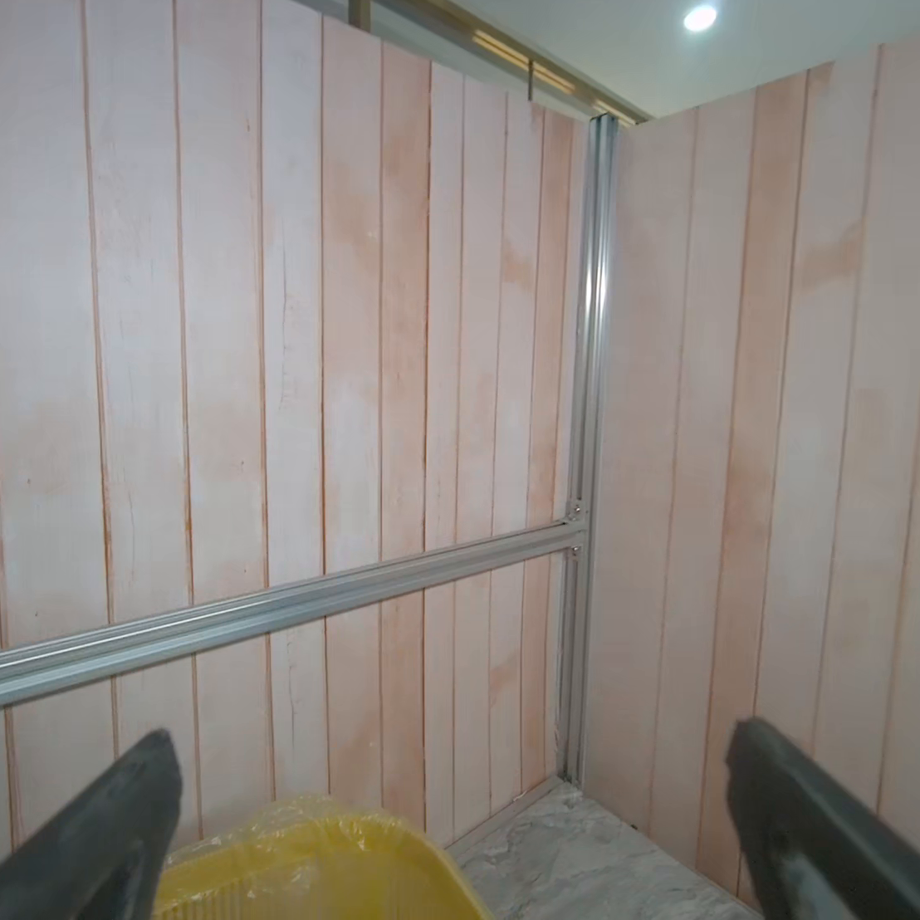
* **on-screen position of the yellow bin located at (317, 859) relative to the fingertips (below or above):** Below
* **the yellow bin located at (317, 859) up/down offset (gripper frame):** 12.6 in down
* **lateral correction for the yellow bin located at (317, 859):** Left
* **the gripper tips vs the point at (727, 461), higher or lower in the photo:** Lower
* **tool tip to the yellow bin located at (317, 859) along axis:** 6.2 in
